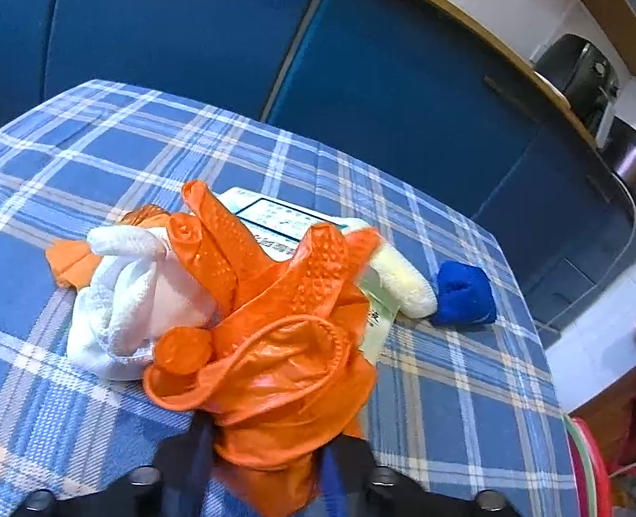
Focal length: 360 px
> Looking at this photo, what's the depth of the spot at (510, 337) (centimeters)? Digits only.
29
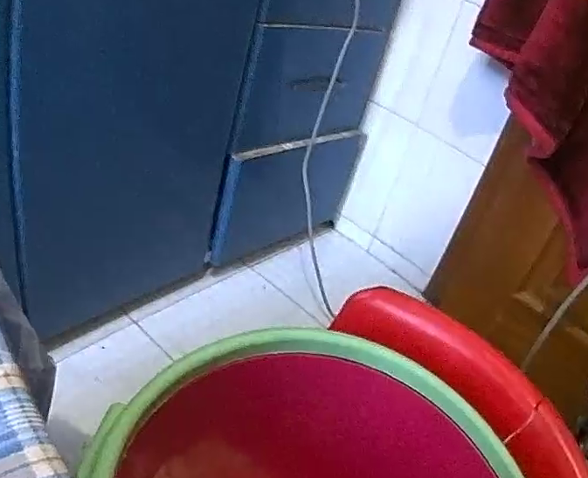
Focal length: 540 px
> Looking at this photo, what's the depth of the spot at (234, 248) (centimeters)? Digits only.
107
